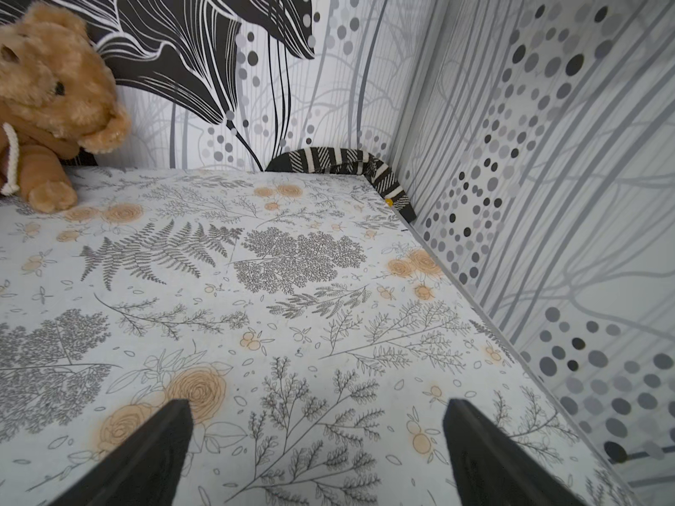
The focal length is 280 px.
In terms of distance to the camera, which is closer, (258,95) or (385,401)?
(385,401)

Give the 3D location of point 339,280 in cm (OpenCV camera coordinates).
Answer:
(0.2, 2.7, 30.5)

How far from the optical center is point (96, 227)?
290 millimetres

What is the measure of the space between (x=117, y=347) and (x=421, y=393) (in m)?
0.233

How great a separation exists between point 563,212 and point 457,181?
0.146 meters

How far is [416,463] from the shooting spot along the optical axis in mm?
188

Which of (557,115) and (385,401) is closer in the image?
(385,401)

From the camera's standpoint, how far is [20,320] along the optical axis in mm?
198

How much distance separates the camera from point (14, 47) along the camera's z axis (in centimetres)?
24.8

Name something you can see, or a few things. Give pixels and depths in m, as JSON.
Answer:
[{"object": "striped cloth", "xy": [355, 164], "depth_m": 0.510}, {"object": "teddy bear", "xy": [3, 109], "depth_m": 0.260}]

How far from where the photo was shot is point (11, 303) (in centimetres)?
20.6

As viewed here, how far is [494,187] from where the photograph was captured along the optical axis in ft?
1.208

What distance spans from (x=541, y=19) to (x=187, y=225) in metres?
0.436

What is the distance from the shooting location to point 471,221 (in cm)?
40.2

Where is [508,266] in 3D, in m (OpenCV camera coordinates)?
(0.202, 0.015, 0.353)

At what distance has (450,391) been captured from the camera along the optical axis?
0.766 feet

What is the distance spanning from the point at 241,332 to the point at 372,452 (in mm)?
127

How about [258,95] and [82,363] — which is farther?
[258,95]
